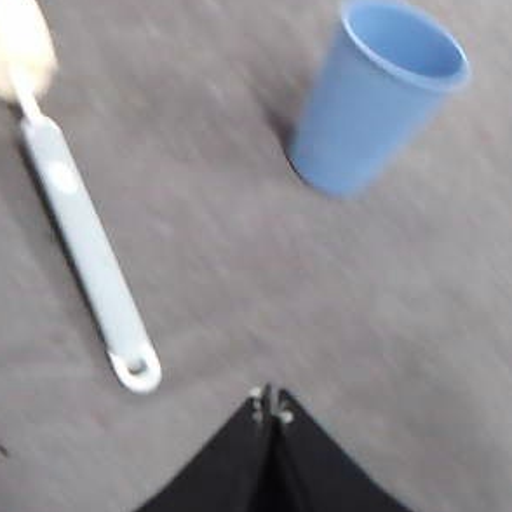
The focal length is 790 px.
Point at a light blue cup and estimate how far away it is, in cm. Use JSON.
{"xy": [394, 82], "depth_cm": 44.8}
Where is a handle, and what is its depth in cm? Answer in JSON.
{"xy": [131, 352], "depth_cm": 36.6}
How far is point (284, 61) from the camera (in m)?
0.596
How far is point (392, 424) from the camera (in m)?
0.412
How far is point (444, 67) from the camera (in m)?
0.493
